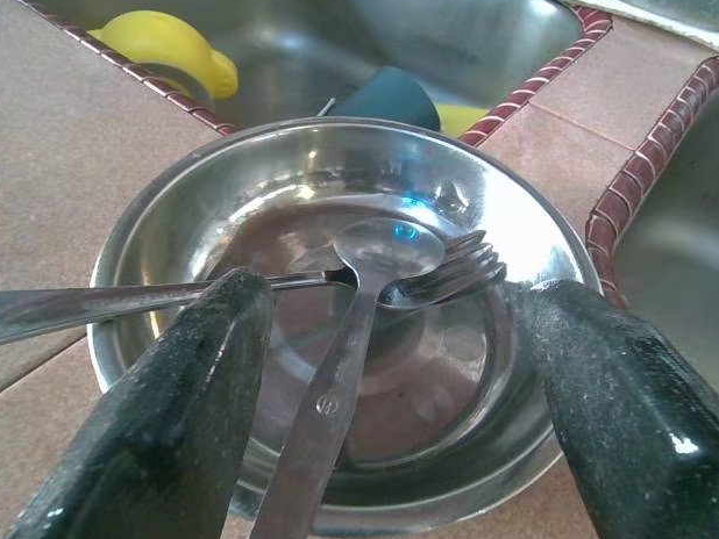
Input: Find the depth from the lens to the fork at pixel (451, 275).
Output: 0.162m.
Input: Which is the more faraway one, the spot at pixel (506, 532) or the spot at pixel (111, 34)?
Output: The spot at pixel (111, 34).
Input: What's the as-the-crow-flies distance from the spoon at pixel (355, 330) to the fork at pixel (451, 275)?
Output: 0.042m.
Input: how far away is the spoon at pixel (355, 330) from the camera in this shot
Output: 0.141m.
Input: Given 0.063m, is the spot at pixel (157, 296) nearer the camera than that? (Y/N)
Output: N.
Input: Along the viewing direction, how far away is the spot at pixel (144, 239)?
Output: 0.144m.
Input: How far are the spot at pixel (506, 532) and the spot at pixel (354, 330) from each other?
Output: 0.069m.
